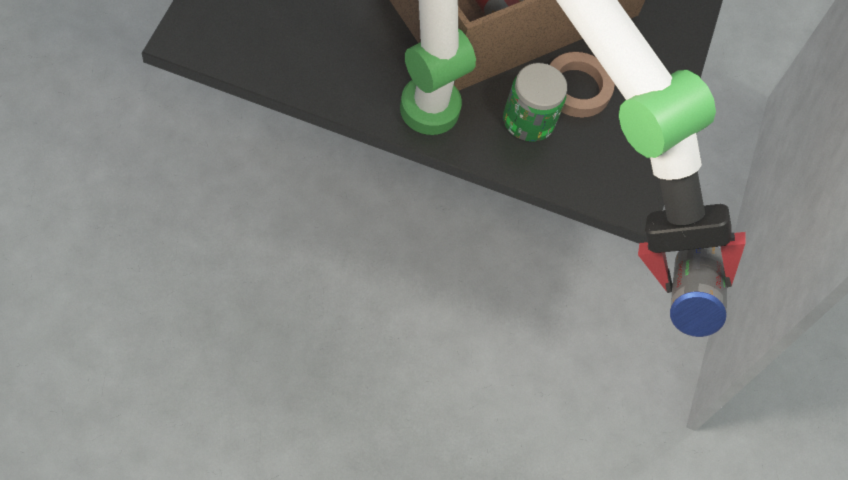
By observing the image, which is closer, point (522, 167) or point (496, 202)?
point (522, 167)

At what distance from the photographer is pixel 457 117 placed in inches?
69.68

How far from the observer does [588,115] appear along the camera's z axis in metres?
1.818

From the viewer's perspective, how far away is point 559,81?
1.718 m

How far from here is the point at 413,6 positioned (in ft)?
5.925

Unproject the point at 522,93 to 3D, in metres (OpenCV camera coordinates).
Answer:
(0.151, -0.224, 1.700)

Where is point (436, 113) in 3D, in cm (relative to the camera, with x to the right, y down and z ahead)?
(2.0, -19.9, 174.9)

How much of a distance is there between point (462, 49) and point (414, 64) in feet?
0.247

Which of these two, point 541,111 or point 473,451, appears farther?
point 473,451

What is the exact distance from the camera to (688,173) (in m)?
1.272

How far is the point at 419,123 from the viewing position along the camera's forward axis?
5.724 ft

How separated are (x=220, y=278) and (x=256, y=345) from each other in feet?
0.549

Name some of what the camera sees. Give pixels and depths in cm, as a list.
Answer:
- jar (535, 102): 169.5 cm

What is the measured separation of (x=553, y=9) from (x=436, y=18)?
0.263m

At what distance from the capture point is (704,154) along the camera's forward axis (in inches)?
101.50

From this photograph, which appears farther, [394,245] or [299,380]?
[394,245]

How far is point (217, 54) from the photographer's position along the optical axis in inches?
70.65

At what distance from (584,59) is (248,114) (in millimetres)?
920
